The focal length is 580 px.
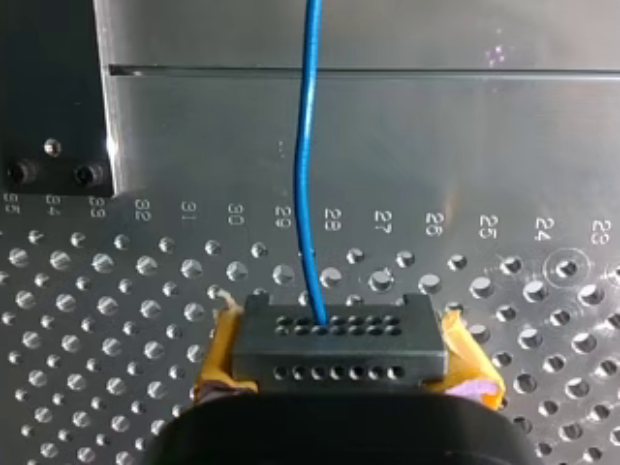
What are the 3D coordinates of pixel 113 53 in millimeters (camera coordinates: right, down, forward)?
(-76, -69, 230)

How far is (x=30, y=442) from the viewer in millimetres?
292

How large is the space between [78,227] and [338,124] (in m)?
0.121

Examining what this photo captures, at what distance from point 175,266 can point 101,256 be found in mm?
33

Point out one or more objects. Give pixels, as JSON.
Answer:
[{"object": "blue cable", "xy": [305, 146]}]

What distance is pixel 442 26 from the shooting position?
8.04 inches

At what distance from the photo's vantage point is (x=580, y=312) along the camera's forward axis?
0.729 feet

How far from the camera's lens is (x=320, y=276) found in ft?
0.783

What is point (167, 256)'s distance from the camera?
24.9cm

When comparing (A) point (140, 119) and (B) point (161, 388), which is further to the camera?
(B) point (161, 388)

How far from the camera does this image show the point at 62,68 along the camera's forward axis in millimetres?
231

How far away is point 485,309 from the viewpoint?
22.9 centimetres

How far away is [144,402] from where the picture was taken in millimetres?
272

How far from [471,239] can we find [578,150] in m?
0.049

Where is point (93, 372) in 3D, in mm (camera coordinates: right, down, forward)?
(-100, 65, 273)

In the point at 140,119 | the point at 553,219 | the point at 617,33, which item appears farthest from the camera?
the point at 140,119

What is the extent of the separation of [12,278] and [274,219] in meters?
0.125

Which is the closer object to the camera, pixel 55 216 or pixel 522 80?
pixel 522 80
